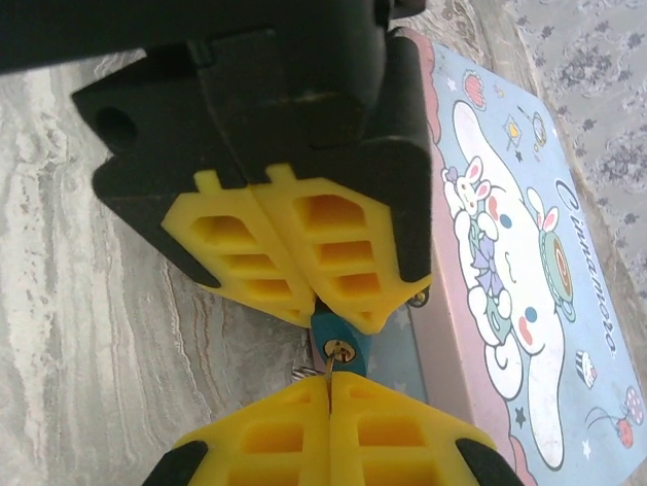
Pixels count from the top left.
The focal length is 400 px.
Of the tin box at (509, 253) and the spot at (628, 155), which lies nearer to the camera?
The tin box at (509, 253).
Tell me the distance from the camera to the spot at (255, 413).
2.9in.
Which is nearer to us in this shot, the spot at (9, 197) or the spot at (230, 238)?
The spot at (230, 238).
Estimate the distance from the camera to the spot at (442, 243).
4.9in.
